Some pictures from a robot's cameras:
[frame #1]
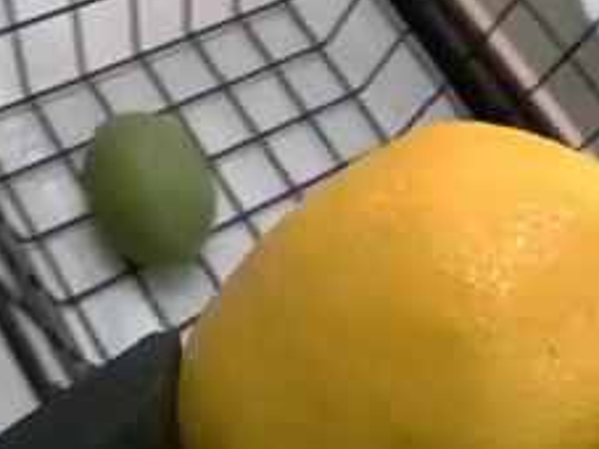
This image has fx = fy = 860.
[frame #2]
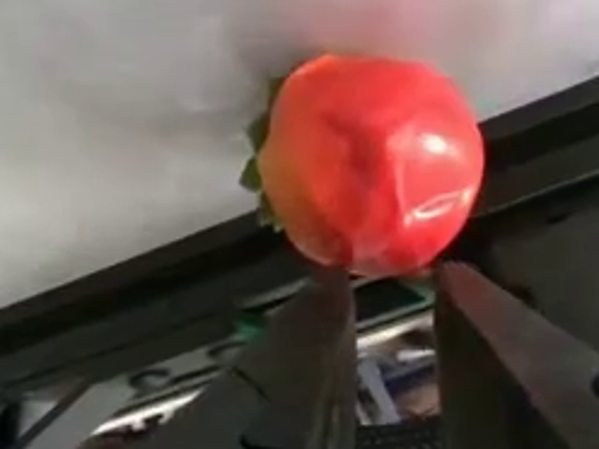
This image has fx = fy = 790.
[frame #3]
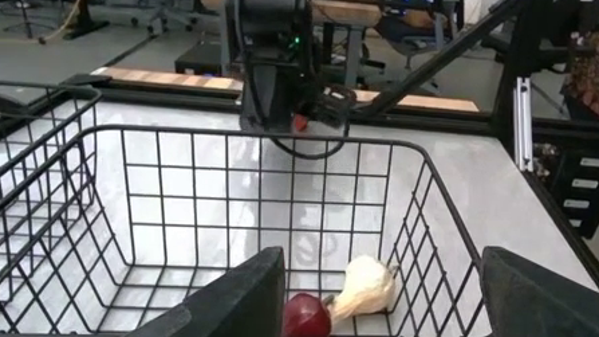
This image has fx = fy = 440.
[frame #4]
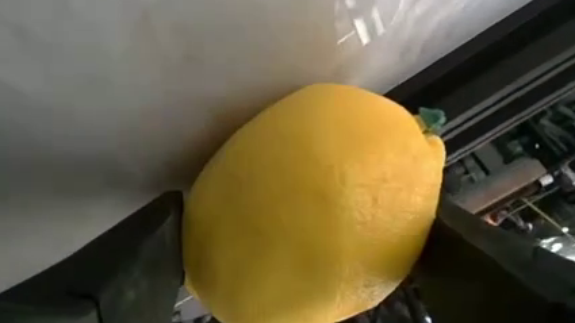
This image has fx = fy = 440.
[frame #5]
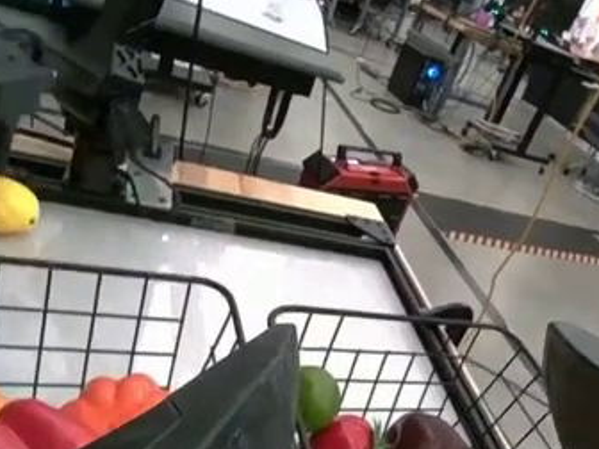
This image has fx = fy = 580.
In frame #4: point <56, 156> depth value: 0.077m
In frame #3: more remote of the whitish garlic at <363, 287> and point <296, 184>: point <296, 184>
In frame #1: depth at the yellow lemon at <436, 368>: 0.082m
